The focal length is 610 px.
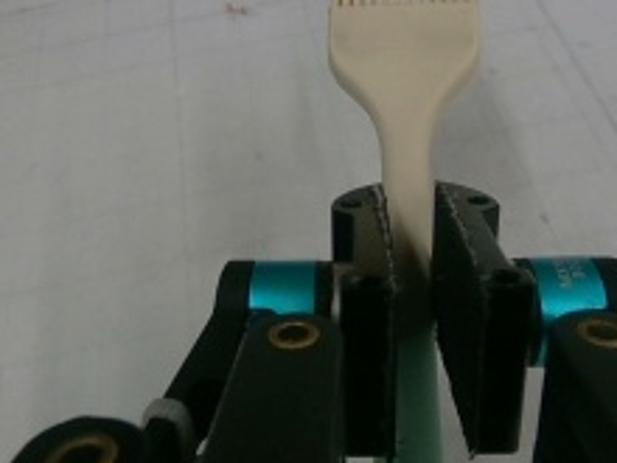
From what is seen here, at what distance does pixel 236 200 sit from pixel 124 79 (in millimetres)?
67

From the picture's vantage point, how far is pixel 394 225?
10.4 centimetres

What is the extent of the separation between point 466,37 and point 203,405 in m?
0.092

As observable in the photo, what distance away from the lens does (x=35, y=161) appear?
0.190m

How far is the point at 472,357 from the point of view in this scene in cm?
7.7

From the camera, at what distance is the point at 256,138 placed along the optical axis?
183 millimetres

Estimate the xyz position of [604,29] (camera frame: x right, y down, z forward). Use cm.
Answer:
(9.6, -6.5, 18.9)

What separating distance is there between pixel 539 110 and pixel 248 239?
0.093 m

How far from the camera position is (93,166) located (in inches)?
7.32

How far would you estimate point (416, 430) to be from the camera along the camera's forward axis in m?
0.086

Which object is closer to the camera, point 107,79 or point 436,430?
point 436,430

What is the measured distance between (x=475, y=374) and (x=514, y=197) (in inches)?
3.79

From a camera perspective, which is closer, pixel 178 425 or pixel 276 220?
pixel 178 425

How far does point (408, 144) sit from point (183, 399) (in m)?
0.065

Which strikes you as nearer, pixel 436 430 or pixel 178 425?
pixel 178 425

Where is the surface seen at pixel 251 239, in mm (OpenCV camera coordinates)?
(-15, 2, 165)

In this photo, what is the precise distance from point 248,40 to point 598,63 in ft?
0.373

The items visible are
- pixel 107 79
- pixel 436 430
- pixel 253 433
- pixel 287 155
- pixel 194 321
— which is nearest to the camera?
pixel 253 433

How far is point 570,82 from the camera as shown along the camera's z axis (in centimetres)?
17.9

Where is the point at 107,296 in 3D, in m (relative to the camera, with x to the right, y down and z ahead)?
(-0.052, 0.017, 0.162)

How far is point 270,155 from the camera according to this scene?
0.179 meters

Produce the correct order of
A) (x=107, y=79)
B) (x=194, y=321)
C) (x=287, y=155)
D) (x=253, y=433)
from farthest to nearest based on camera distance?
1. (x=107, y=79)
2. (x=287, y=155)
3. (x=194, y=321)
4. (x=253, y=433)

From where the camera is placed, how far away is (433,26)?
130 mm
